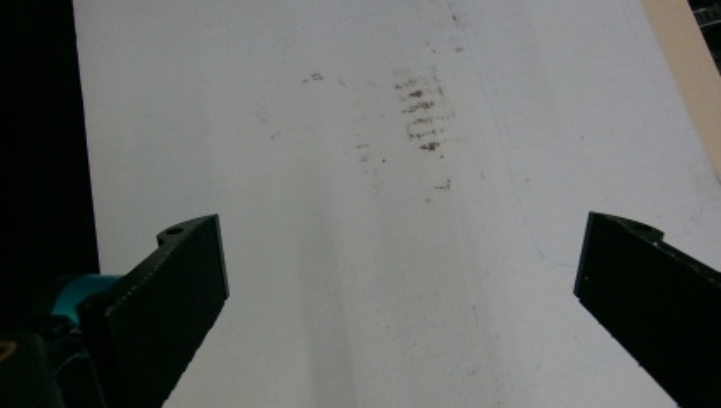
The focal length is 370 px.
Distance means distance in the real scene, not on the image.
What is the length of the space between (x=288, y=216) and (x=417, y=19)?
0.663 feet

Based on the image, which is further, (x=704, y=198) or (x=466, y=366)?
(x=704, y=198)

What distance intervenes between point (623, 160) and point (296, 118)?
0.931ft

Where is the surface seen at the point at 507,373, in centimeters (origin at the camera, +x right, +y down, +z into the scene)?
(10.6, 12.2, 26.4)

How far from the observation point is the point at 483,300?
0.27 meters

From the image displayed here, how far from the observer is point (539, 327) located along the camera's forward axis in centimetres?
27.6

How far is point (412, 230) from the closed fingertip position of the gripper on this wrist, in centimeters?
16.6

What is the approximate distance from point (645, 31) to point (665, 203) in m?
0.17

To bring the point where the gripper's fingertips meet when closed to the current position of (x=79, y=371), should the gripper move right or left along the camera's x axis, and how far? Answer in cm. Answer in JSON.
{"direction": "left", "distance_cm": 5.1}

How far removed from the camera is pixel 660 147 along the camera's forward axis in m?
0.33

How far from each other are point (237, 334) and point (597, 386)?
0.27 meters

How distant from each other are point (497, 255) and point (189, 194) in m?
0.23

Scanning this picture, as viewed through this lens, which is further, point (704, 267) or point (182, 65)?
point (182, 65)

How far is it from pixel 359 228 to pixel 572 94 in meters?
0.23

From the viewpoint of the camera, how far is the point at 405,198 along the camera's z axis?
28.0 centimetres

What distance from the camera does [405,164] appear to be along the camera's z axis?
285 millimetres

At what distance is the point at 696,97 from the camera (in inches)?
13.88

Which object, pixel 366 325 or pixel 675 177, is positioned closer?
pixel 366 325

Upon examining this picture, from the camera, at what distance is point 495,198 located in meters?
0.29

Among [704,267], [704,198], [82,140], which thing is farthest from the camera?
[704,198]

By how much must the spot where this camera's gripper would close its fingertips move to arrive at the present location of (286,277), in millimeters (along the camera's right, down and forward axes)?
(-59, 44, 141)

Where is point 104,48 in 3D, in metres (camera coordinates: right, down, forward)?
(-0.186, -0.113, 0.266)

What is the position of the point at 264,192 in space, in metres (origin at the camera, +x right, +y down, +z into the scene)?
(-0.068, -0.008, 0.264)

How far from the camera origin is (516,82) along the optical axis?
0.32 meters

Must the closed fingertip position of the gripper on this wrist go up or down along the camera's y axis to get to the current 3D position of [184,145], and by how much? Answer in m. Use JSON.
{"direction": "up", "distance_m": 0.048}

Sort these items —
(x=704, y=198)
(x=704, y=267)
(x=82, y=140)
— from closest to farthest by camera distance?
(x=704, y=267)
(x=82, y=140)
(x=704, y=198)

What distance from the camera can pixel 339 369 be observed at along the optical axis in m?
0.25
